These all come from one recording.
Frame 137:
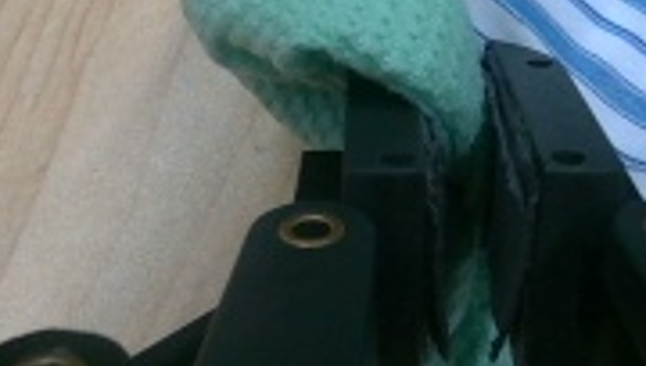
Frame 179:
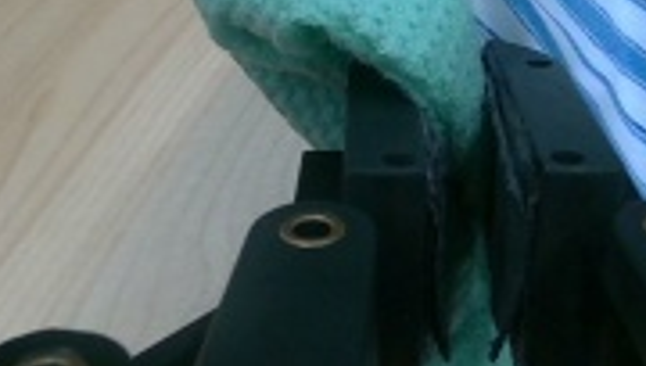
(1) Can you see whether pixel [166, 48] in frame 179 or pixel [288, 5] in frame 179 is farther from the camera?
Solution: pixel [166, 48] in frame 179
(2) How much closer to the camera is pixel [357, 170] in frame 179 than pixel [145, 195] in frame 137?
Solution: 55 mm
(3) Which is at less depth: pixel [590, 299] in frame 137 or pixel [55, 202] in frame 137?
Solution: pixel [590, 299] in frame 137
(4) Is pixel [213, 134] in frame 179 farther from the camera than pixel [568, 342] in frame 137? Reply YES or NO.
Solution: YES
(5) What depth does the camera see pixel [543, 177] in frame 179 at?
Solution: 77 mm
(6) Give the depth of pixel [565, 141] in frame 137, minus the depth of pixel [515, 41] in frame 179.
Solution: -32 mm
